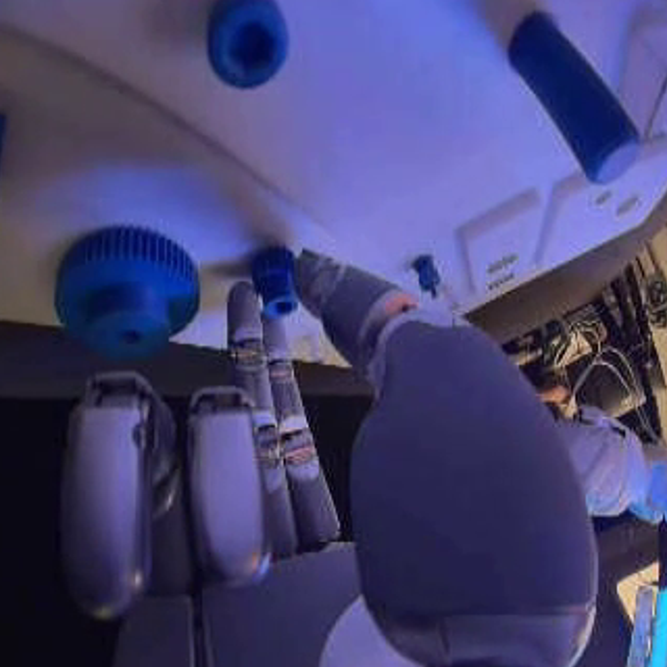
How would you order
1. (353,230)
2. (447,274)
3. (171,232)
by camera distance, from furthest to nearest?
(447,274), (353,230), (171,232)

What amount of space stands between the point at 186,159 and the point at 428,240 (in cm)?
13.0

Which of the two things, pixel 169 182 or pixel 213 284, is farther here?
pixel 213 284

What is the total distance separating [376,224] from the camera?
13.5 centimetres

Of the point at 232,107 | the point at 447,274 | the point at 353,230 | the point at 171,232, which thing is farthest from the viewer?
the point at 447,274

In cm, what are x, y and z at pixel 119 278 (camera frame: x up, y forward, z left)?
(1.9, 8.7, 7.8)

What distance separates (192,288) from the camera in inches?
4.40

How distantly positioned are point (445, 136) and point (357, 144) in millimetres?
35

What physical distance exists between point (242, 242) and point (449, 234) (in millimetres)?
116

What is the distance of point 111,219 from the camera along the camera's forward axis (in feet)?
0.27

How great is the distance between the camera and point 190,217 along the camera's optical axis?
9.7 centimetres

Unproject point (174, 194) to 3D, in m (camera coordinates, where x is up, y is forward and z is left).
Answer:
(0.040, 0.086, 0.054)

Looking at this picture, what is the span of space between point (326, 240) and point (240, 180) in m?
0.05

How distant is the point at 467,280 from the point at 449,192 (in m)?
0.11

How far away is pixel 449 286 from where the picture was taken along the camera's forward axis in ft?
0.74

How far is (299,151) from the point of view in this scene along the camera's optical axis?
9.0 cm

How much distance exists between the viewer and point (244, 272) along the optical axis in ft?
0.44

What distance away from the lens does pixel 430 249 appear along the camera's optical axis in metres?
0.17

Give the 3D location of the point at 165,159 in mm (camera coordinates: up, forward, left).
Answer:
(44, 74, 51)

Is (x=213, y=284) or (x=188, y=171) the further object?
(x=213, y=284)

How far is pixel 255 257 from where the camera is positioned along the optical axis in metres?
0.13

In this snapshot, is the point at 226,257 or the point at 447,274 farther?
the point at 447,274
